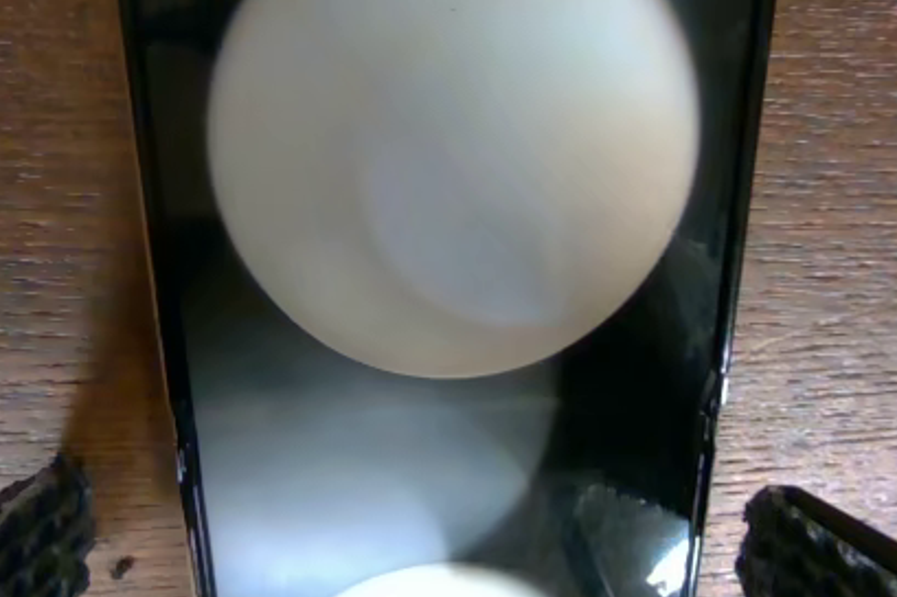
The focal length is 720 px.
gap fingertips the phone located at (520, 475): 15 mm
